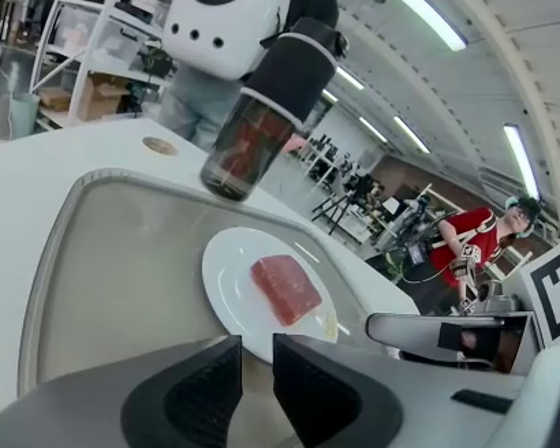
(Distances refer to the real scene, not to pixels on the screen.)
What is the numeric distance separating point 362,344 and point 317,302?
0.336 feet

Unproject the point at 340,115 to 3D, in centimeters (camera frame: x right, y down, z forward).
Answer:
(144.6, -252.9, 450.8)

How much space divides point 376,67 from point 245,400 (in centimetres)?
465.0

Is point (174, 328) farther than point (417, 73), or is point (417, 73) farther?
point (417, 73)

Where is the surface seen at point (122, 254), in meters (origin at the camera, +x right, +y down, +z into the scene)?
(-0.111, 0.021, 0.121)

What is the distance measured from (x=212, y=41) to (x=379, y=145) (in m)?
5.112

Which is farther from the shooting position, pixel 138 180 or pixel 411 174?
pixel 411 174

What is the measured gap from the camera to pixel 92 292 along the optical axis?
3.51 inches

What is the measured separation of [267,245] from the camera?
242 mm

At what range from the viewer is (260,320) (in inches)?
6.11

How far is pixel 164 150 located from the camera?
0.279 meters

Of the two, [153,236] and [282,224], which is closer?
[153,236]

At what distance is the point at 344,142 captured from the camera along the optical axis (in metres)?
4.718

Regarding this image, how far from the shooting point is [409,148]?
15.122ft

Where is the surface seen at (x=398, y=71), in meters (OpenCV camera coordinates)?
(1.908, -2.399, 2.682)

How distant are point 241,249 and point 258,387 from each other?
0.411ft

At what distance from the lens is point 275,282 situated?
0.565ft

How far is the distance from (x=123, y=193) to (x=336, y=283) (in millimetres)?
293

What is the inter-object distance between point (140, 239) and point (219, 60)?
2.138ft

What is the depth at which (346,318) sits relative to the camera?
24.3cm

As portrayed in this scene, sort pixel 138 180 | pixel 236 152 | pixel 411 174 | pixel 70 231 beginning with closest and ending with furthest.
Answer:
pixel 70 231, pixel 138 180, pixel 236 152, pixel 411 174

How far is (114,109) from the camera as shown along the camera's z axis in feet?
4.286

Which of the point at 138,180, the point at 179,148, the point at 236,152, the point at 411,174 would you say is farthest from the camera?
the point at 411,174
